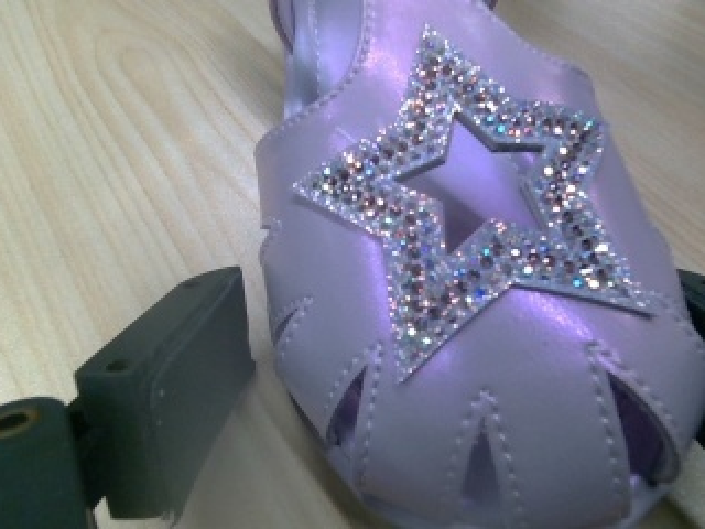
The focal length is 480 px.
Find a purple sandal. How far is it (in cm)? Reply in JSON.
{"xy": [496, 364], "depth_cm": 5.5}
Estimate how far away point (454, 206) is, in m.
0.063
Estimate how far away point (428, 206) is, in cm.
6.2
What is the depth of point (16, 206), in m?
0.121
